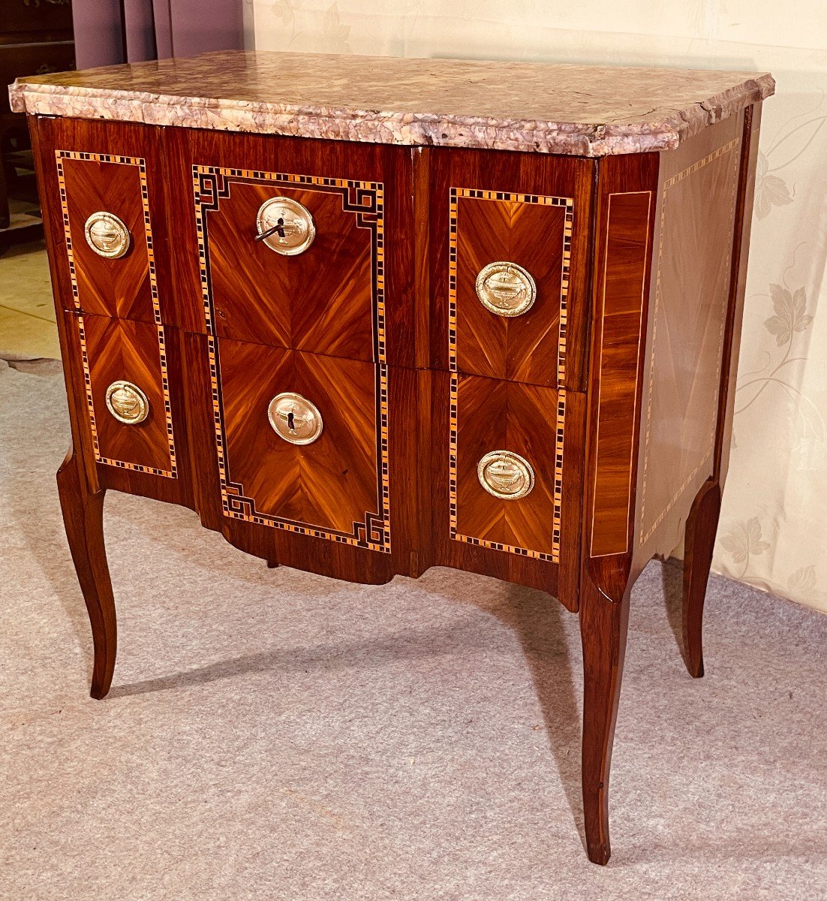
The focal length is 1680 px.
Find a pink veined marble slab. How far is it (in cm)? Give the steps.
Pixel: (409, 99)
Endpoints: (9, 94), (771, 94)
Apparent size = 771 - 9 = 762 px
Real size ~ 85.6 cm
Distance from the camera = focal length * real size / apparent size = 1680 * 85.6 / 762 = 188.7 cm
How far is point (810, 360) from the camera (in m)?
2.354
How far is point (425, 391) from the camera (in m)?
1.888
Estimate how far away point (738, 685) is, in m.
2.337
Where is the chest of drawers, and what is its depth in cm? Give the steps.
Pixel: (406, 323)
Endpoints: (49, 237), (731, 393)
Apparent size = sqrt((731 - 49)**2 + (393 - 237)**2) = 700 px
Real size ~ 79.4 cm
Distance from the camera = focal length * real size / apparent size = 1680 * 79.4 / 700 = 190.6 cm
